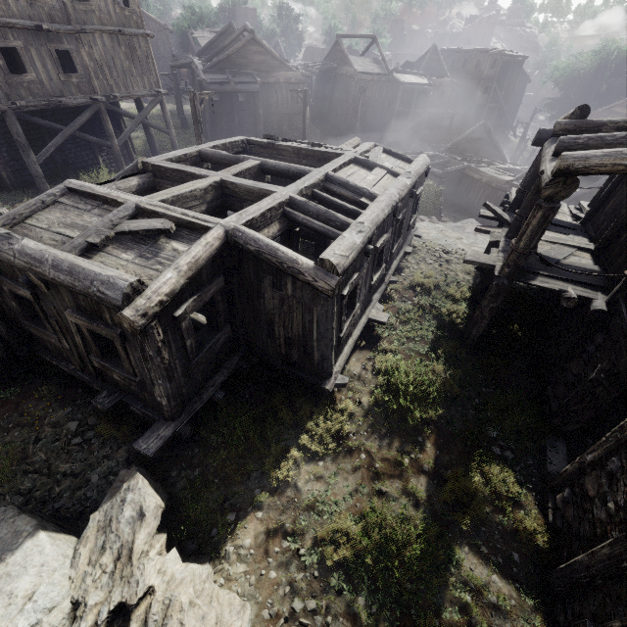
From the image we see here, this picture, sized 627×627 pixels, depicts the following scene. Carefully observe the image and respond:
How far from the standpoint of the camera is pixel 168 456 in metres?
6.29

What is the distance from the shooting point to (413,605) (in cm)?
471

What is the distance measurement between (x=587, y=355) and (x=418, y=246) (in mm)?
8147

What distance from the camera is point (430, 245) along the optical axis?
45.4 feet

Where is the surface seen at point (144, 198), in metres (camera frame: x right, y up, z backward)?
(-3.69, 2.51, -6.85)

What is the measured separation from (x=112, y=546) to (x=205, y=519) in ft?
4.23

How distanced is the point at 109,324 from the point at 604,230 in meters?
12.2

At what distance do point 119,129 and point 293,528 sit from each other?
25.4m

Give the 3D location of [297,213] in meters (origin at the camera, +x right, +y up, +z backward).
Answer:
(-0.38, 2.39, -7.46)

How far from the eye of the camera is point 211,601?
4301 mm

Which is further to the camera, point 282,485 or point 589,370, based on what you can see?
point 589,370

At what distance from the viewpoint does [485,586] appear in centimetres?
497

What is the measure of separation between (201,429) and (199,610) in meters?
3.30

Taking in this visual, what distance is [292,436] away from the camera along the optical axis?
666 centimetres

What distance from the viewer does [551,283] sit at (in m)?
7.27

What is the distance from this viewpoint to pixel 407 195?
32.4ft

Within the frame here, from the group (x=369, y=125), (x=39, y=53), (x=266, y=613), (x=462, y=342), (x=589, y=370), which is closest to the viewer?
(x=266, y=613)

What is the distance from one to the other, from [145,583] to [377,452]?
173 inches

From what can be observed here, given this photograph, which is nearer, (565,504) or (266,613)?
(266,613)

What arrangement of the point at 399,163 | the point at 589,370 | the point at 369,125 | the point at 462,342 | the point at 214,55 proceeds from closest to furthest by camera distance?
the point at 589,370, the point at 462,342, the point at 399,163, the point at 214,55, the point at 369,125

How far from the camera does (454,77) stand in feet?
146

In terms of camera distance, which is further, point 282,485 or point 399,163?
point 399,163

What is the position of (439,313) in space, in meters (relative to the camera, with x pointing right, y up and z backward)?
(4.04, -0.02, -10.07)
